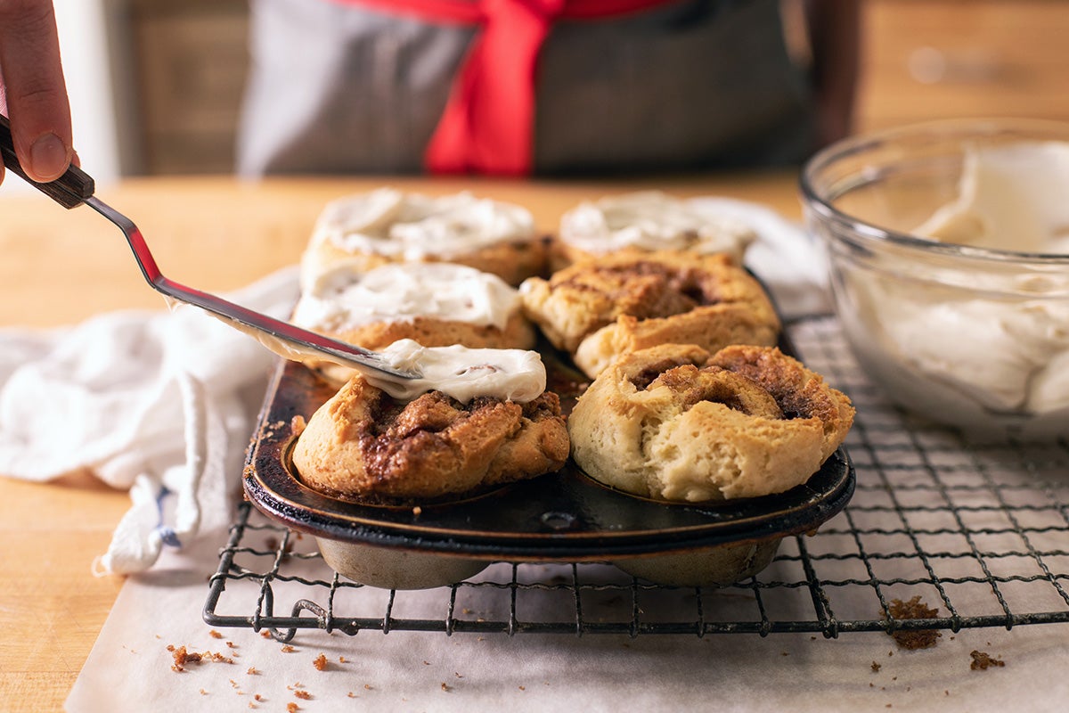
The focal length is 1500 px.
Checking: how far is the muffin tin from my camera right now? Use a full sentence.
Measured from the camera, the muffin tin is 46.5 cm away.
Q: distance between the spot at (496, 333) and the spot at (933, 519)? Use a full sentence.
The segment joining the spot at (496, 333) and the spot at (933, 519) has a length of 17.5 cm.
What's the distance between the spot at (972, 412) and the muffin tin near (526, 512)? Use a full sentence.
The spot at (972, 412) and the muffin tin near (526, 512) are 21.5 cm apart.
